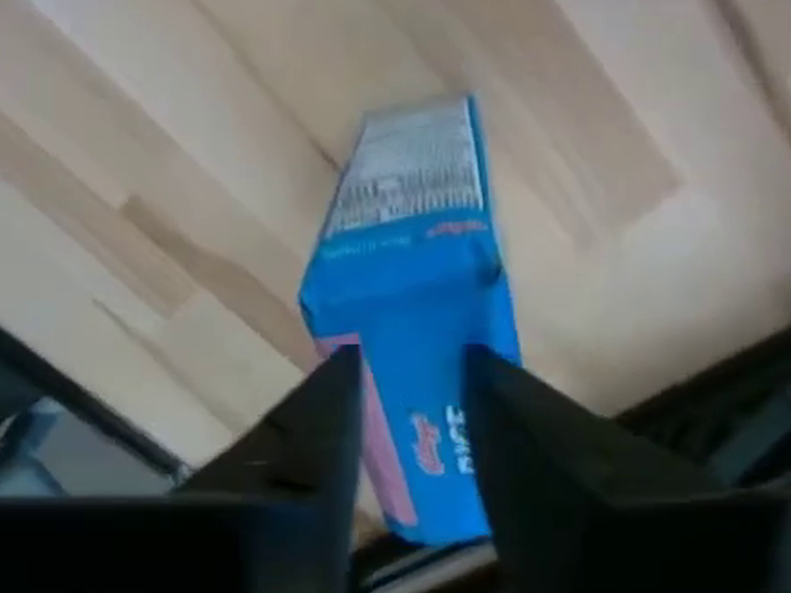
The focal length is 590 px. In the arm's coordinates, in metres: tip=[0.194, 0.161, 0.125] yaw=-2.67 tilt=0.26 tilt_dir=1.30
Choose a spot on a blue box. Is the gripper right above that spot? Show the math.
Blue box: pixel (409, 298)
Spot straight below the gripper: (426, 366)
Offset right in the picture: about -0.004 m
Offset up in the picture: about 0.013 m
Picture right, in the arm's axes = (cos(yaw), sin(yaw)) = (cos(-2.67), sin(-2.67)) = (-0.891, -0.454)
Picture up, in the arm's axes = (-sin(yaw), cos(yaw)) = (0.454, -0.891)
Move = offset right * picture right + offset up * picture up = -0.004 * (-0.891, -0.454) + 0.013 * (0.454, -0.891) = (0.009, -0.010) m
New position = tip + move = (0.194, 0.161) + (0.009, -0.010) = (0.203, 0.151) m
Distance to move = sqrt(0.009^2 + (-0.010)^2) = 0.013 m
Lined up (within 0.02 m)? 0.013 < 0.02, so yes
